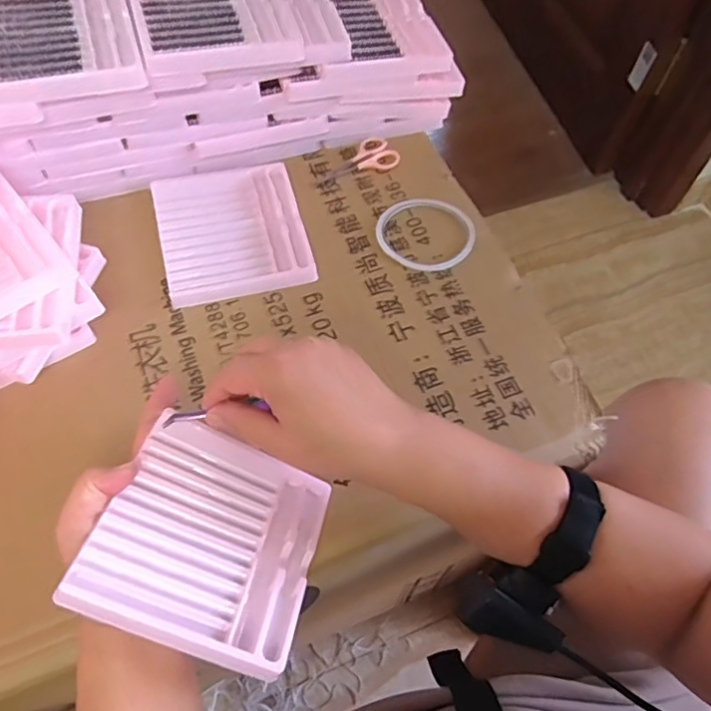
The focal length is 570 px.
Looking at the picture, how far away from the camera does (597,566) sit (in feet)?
1.060

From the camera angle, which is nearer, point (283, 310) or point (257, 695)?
point (283, 310)

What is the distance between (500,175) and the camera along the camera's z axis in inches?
56.63

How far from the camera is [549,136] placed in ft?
4.867

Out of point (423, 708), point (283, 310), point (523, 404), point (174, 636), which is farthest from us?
point (283, 310)

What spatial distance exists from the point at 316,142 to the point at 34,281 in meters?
0.315

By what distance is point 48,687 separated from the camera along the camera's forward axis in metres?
0.387

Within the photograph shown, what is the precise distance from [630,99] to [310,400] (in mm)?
1257

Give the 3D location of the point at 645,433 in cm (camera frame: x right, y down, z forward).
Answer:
(26.2, 7.1, 50.7)

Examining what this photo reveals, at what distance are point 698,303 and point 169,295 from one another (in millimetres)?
1147

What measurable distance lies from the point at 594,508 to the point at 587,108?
4.444 feet

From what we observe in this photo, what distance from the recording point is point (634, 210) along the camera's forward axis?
1.362 m

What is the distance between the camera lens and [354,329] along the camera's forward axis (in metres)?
0.502

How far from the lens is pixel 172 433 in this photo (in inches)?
15.33

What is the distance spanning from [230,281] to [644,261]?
43.74 inches

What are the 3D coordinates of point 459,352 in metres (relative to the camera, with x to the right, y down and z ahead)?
(0.090, -0.001, 0.495)

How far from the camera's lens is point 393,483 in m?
0.332

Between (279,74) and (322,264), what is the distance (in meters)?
0.176

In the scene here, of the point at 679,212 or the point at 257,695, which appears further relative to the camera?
the point at 679,212

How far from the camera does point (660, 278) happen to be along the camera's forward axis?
4.077ft

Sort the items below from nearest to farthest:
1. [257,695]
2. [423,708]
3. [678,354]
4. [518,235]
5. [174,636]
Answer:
1. [174,636]
2. [423,708]
3. [257,695]
4. [678,354]
5. [518,235]

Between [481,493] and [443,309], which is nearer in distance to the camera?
[481,493]

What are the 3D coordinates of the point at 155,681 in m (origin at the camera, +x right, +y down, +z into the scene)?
(-0.118, 0.191, 0.320)
